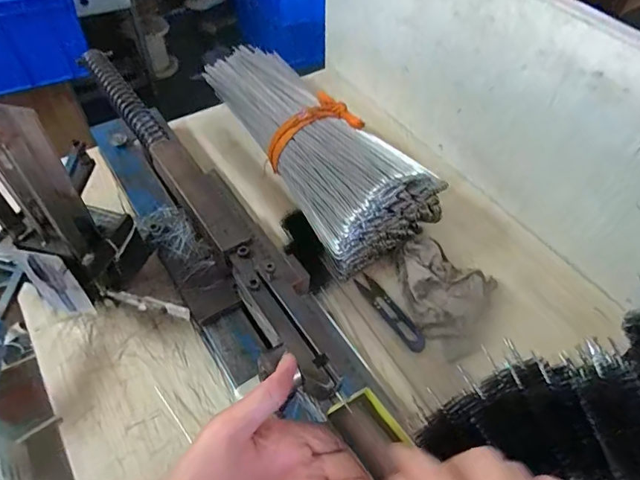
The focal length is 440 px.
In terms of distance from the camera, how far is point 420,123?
0.721 m

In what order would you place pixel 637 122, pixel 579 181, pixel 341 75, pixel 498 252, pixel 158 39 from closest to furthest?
1. pixel 637 122
2. pixel 579 181
3. pixel 498 252
4. pixel 341 75
5. pixel 158 39

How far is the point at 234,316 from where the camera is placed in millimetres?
464

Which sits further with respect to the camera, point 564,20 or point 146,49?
point 146,49

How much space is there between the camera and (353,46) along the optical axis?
2.594ft

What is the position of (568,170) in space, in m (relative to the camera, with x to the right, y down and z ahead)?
(0.299, -0.084, 0.521)

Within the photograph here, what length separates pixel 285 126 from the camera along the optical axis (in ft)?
1.920

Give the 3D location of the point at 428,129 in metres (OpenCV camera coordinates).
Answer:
(0.175, -0.179, 0.707)

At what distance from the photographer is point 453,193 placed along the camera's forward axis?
2.175 ft

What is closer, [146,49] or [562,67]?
[562,67]

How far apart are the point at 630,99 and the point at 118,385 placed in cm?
59.1

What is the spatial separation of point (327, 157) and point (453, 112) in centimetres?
22.2

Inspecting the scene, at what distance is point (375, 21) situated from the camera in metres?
0.705

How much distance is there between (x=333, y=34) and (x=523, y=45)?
0.420 meters

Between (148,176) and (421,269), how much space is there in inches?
14.93

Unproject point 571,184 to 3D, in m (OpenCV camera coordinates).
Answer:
(0.307, -0.068, 0.531)

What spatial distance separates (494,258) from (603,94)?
0.229 m

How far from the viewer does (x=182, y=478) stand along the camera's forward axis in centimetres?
25.8

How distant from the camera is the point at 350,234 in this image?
1.633 feet

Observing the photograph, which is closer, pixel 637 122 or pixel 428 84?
pixel 637 122

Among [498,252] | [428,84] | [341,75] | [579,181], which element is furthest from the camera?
[341,75]

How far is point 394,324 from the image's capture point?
514 mm

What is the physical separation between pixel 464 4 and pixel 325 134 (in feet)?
0.749
